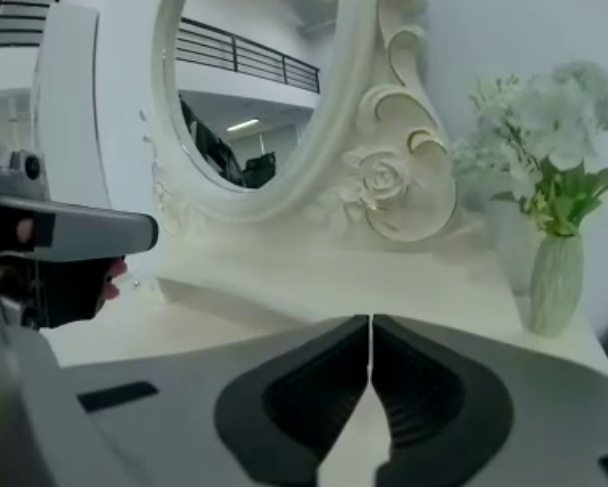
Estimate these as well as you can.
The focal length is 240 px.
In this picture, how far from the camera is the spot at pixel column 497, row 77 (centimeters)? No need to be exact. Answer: 16 centimeters
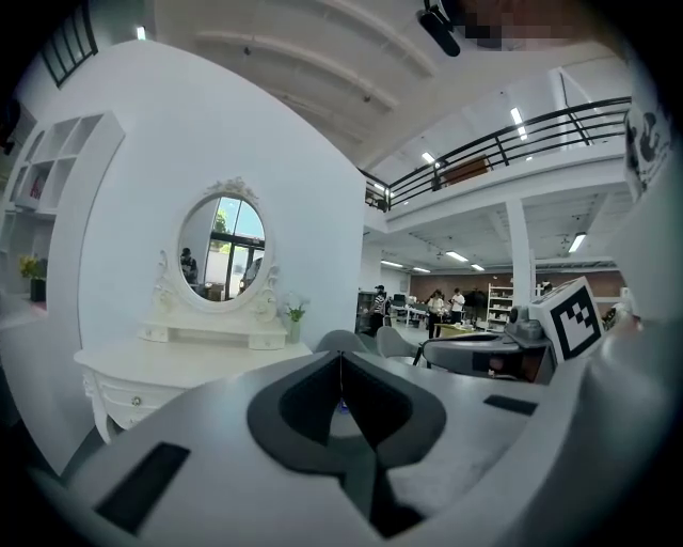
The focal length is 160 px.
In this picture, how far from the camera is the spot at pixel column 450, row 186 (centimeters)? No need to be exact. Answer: 221 centimeters
